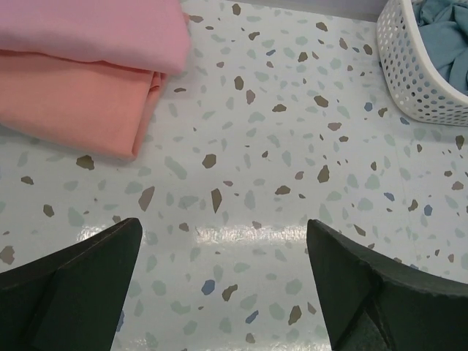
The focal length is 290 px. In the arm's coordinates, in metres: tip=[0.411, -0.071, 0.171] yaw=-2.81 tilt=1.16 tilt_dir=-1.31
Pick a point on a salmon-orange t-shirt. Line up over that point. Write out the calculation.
Salmon-orange t-shirt: at (73, 102)
Where the gripper would land: (202, 248)
Offset right in the picture ≈ -0.129 m
Offset up in the picture ≈ 0.126 m
Picture right, in the arm's axes = (cos(yaw), sin(yaw)) = (cos(-2.81), sin(-2.81)) = (-0.946, -0.326)
Picture up, in the arm's axes = (-sin(yaw), cos(yaw)) = (0.326, -0.946)
Move = offset right · picture right + offset up · picture up = -0.129 · (-0.946, -0.326) + 0.126 · (0.326, -0.946) = (0.163, -0.077) m
Target = tip + move = (0.411, -0.071) + (0.163, -0.077) = (0.574, -0.148) m
Distance to move = √(0.163² + (-0.077)²) = 0.180 m
Already lined up (within 0.02 m)? 0.180 ≥ 0.02, so no
